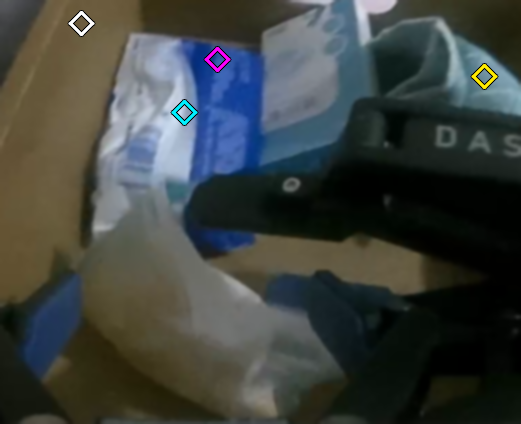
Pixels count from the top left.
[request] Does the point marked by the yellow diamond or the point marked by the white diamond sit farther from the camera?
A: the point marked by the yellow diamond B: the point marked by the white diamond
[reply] A: the point marked by the yellow diamond
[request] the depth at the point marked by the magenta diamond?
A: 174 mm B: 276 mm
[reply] B: 276 mm
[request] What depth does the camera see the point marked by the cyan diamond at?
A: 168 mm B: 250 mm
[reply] B: 250 mm
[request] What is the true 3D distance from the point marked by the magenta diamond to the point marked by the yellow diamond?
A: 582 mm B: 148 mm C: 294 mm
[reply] B: 148 mm
